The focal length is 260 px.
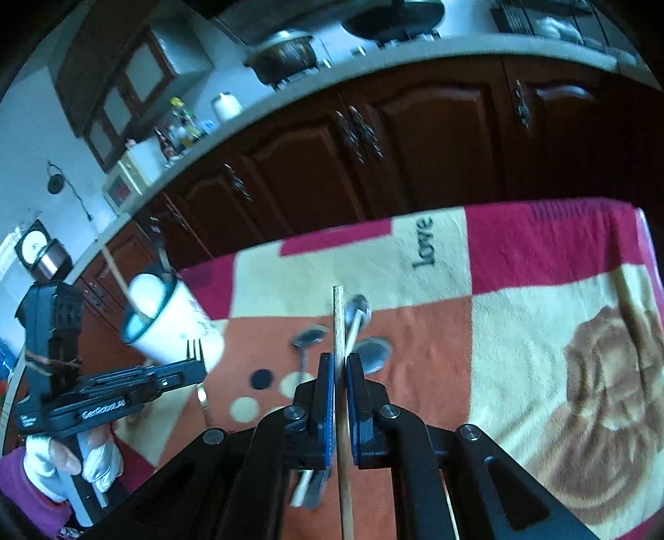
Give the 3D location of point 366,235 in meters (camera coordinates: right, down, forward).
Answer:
(0.041, -0.041, 0.302)

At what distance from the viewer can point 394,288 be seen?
274 mm

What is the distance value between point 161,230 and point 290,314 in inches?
42.73

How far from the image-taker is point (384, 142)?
1.916 feet

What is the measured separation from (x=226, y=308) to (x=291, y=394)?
0.691ft

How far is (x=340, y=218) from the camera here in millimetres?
788

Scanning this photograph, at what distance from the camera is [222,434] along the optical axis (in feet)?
0.210

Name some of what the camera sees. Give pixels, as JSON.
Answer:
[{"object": "chopstick", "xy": [338, 317]}]

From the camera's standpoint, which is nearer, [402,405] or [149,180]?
[402,405]

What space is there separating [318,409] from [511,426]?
163mm

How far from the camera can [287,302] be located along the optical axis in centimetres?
33.8

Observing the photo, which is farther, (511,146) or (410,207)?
(410,207)

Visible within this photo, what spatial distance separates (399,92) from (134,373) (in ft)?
2.226

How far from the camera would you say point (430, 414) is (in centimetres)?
17.1

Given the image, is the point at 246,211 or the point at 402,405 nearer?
the point at 402,405

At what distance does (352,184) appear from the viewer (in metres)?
0.695

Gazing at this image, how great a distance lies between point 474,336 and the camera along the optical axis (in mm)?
203

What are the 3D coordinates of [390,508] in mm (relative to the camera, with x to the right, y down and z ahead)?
(43, 170, 123)
